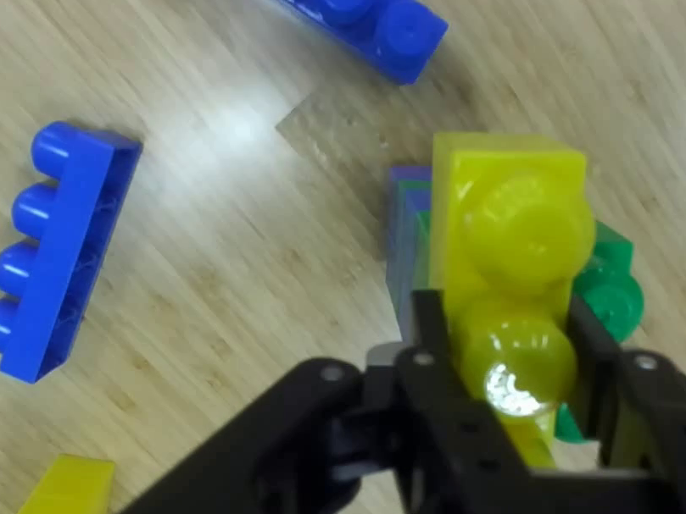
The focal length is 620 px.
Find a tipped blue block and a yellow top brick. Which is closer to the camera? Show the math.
Tipped blue block: pixel (63, 248), depth ≈ 29.1 cm
Yellow top brick: pixel (511, 276), depth ≈ 14.2 cm
Comparison: 14.2 < 29.1
Closer: yellow top brick
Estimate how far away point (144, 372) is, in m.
0.34
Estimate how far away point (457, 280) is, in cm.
14.9
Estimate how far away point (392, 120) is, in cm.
32.1
